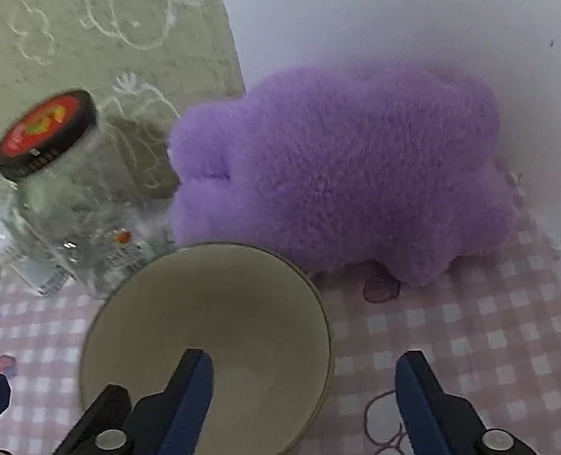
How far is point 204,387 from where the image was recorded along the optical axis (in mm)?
106

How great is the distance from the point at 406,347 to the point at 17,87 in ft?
1.155

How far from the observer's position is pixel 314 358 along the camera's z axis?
175 millimetres

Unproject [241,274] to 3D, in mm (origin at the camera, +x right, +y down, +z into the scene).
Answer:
(-20, 24, 212)

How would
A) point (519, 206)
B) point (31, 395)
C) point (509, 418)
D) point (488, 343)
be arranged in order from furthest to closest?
point (519, 206)
point (31, 395)
point (488, 343)
point (509, 418)

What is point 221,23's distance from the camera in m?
0.248

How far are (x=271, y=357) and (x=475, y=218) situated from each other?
5.60 inches

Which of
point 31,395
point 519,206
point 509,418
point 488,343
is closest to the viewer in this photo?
point 509,418

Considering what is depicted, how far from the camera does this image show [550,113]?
27.6 centimetres

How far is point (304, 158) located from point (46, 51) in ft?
0.712

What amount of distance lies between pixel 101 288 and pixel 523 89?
0.351 m

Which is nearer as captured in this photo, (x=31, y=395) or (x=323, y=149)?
(x=323, y=149)

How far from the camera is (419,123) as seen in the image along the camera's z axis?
21.6 cm

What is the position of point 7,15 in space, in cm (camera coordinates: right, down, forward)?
(-20.5, -16.2, 22.8)

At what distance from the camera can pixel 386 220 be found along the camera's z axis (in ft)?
0.746

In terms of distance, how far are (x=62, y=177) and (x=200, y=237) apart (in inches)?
3.85

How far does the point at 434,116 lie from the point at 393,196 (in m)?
0.053

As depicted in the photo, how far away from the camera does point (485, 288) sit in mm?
244

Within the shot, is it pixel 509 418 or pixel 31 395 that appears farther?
pixel 31 395

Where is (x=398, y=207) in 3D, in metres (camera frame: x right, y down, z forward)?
(0.066, -0.012, 0.223)

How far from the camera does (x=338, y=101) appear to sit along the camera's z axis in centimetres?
22.6

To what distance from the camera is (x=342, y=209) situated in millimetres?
227
